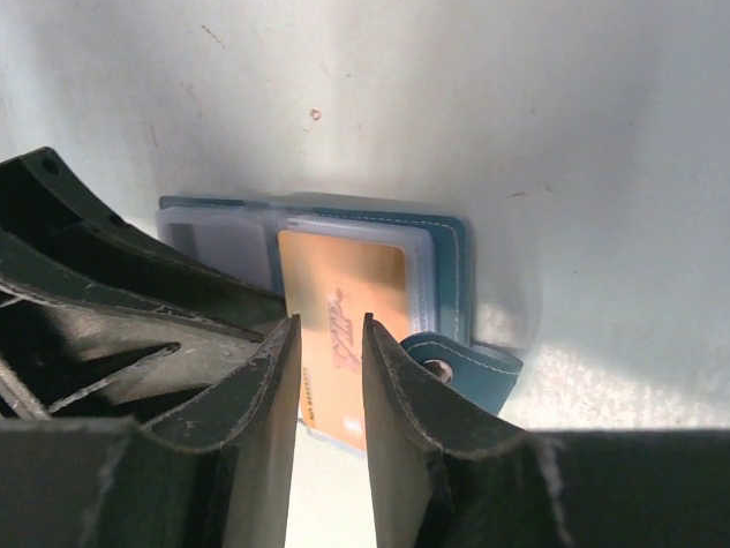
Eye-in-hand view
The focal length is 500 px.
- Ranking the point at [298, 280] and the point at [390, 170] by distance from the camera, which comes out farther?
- The farther one is the point at [298, 280].
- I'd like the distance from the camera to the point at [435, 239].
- It's about 15.1 centimetres away.
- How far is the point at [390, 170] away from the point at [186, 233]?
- Around 10.3 centimetres.
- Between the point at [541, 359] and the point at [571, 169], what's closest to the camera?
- The point at [571, 169].
